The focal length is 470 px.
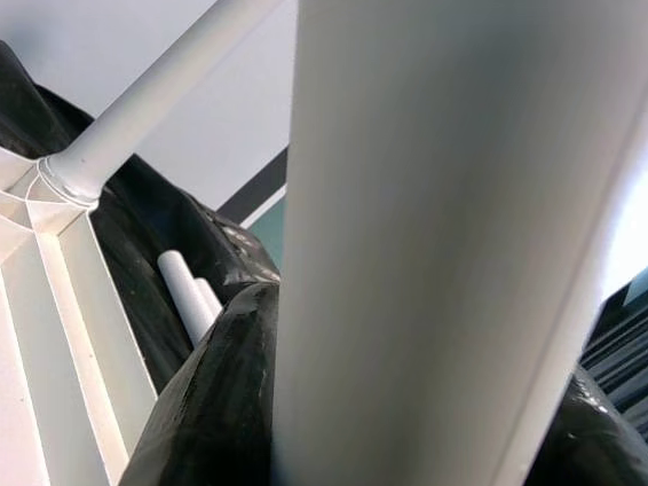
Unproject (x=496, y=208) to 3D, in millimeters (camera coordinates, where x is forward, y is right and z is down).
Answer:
(50, 19, -4)

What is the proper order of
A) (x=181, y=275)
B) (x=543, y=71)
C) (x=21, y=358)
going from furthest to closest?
(x=181, y=275)
(x=21, y=358)
(x=543, y=71)

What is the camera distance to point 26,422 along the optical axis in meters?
0.230

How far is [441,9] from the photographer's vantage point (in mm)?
46

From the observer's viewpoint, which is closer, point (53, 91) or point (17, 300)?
point (17, 300)

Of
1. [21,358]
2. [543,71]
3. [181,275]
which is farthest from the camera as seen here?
[181,275]

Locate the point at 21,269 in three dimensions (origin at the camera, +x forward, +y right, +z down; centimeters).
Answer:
(28.9, -19.6, 1.7)

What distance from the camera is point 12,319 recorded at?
10.54 inches

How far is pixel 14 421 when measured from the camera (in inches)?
8.85

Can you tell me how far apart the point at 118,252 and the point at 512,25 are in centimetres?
47.1

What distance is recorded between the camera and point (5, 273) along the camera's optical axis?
0.289m

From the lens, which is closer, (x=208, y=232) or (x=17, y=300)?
(x=17, y=300)

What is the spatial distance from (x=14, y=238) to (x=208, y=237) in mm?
329

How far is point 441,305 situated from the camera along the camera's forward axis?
0.178ft

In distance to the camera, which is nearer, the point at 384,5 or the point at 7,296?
the point at 384,5

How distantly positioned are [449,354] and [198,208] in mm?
618

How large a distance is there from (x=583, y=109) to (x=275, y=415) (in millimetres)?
52

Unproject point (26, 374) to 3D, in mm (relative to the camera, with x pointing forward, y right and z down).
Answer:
(247, -164, 73)

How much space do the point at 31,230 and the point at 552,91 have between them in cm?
34.0

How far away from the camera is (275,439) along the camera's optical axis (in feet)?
0.200

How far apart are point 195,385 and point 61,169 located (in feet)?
1.112

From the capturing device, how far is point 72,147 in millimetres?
345

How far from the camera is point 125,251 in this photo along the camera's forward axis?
0.471m
